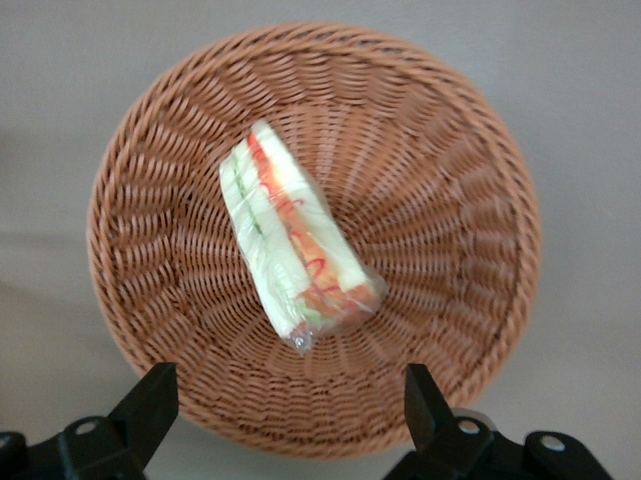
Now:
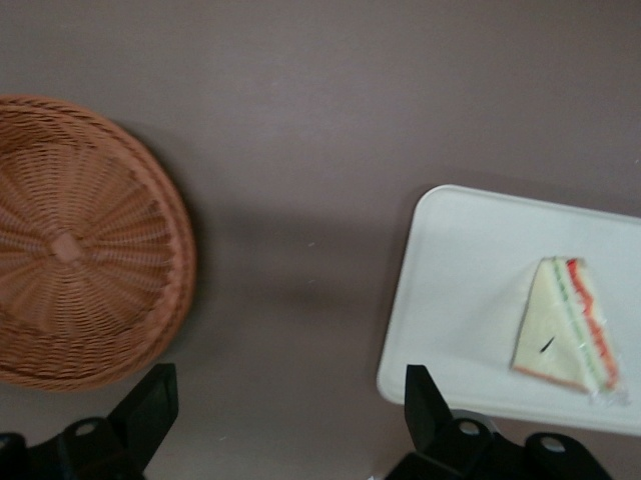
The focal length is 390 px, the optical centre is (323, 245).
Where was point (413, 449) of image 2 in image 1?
on the gripper
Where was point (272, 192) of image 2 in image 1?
[614, 154]
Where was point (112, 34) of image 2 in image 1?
out of view
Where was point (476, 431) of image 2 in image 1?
on the gripper
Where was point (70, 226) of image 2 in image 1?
hidden
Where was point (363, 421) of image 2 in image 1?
out of view
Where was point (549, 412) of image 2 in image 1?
out of view
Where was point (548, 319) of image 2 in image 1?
out of view
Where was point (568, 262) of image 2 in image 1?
out of view
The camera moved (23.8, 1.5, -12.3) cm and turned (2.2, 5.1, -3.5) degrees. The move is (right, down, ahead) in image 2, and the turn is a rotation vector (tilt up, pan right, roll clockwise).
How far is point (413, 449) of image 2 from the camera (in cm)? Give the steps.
In image 1: it moves with the camera, so can't triangulate
Depth by eye ≈ 49.4 cm
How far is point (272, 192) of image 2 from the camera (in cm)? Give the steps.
In image 1: (614, 154)
Lens distortion: small
Corrected for the turn = (614, 154) rotated by (-2.2, -5.1, 3.5) degrees = (566, 190)
Disparity in x = 566 - 272 = 294 px
Pixels from centre = 566 - 323 = 243 px
Depth = (focal length · move right - pixels from centre · move ahead) / disparity = (390 · 23.8 - 243 · (-12.3)) / 294 = (9282 - (-2988.9)) / 294 = 12270.9 / 294 = 41.7 cm
